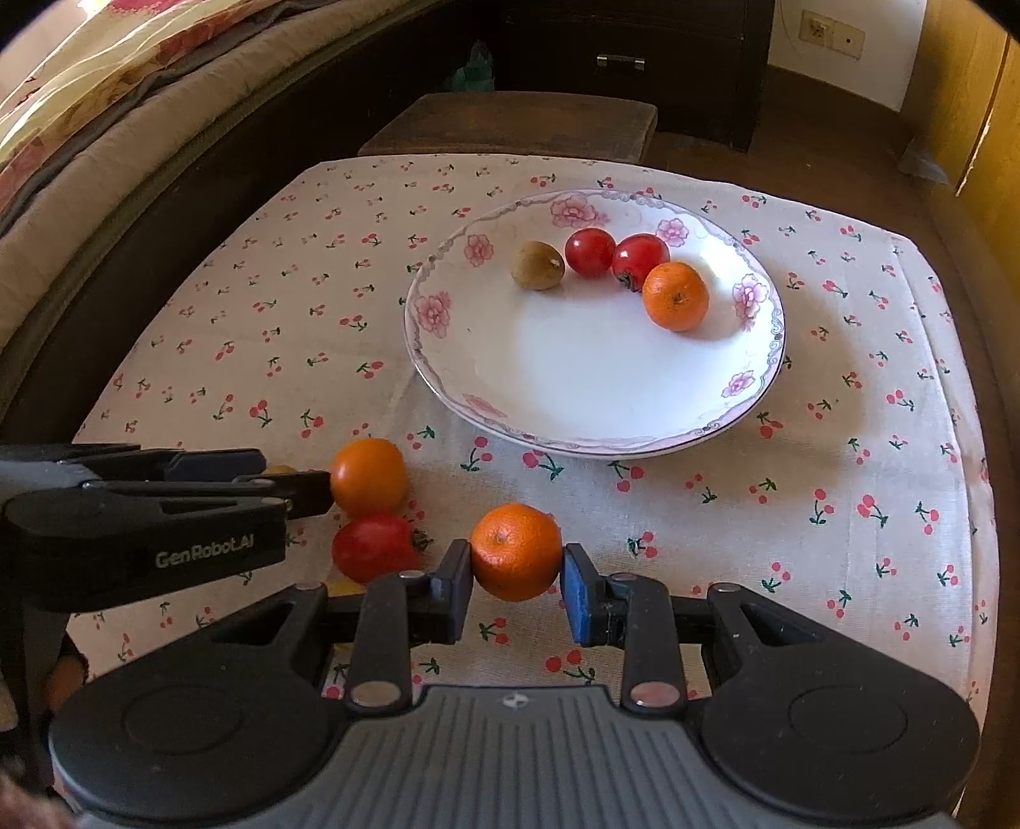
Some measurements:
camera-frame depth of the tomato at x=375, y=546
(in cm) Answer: Estimated at 17.5 centimeters.
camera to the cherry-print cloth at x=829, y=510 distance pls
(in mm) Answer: Roughly 182 millimeters from the viewpoint.
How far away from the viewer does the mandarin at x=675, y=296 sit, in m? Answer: 0.212 meters or so.
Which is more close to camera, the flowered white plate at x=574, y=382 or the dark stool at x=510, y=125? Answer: The nearer one is the flowered white plate.
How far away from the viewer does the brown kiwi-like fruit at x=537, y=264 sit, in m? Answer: Roughly 0.241 meters from the viewpoint.
